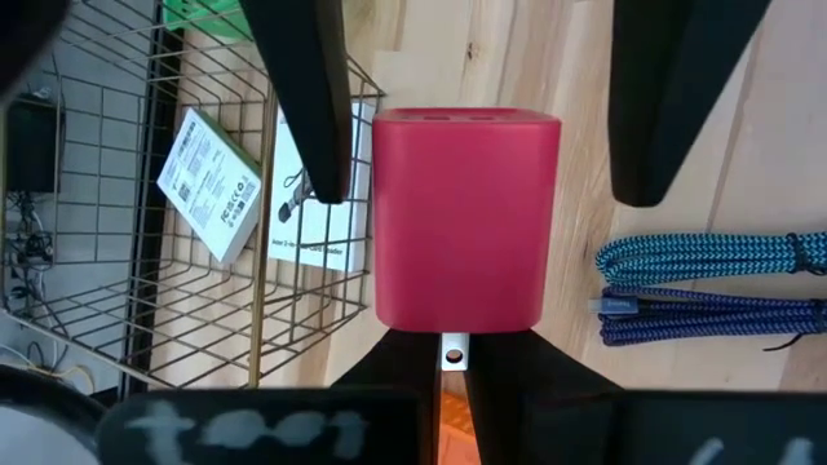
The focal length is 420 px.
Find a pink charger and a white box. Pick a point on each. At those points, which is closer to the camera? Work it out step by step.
Pink charger: pixel (463, 159), depth ≈ 6.8 cm
White box: pixel (211, 180), depth ≈ 35.7 cm
Comparison: 6.8 < 35.7
Closer to the camera: pink charger
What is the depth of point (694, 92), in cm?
6.1
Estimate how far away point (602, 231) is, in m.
0.234
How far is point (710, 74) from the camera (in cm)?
6.0
